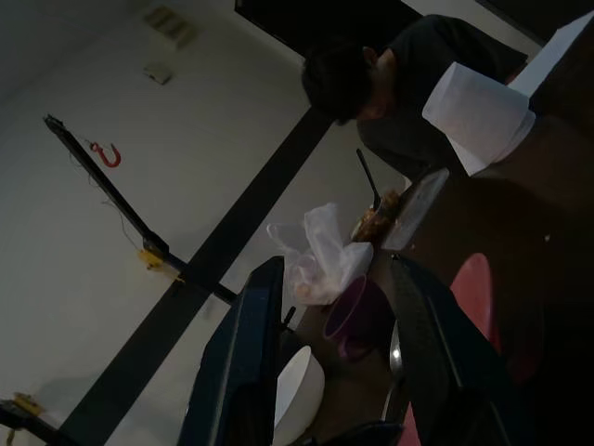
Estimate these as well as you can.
Tell me how far into the scene the point at (271, 318) sits, measured from the camera.
Answer:
It's about 3.1 inches away.
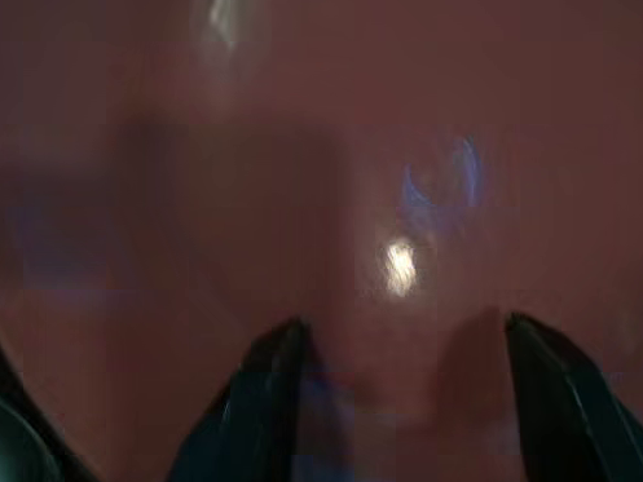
Tell me how far into the scene the point at (109, 208) sits, measured from the camera.
Answer:
It's about 4.4 inches away.
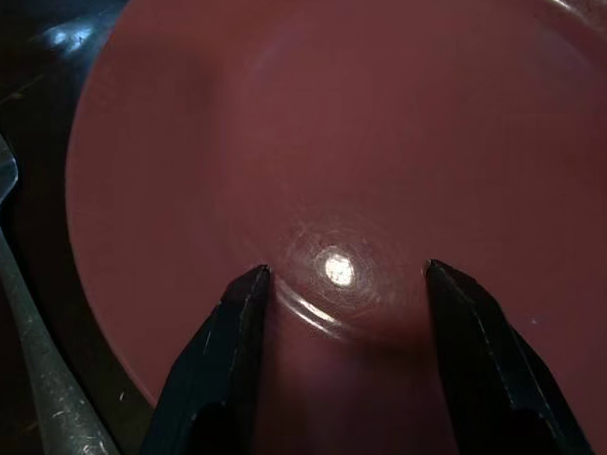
Tell me how far into the scene the point at (373, 266) sits, measured from the camera.
Answer:
It's about 4.3 inches away.
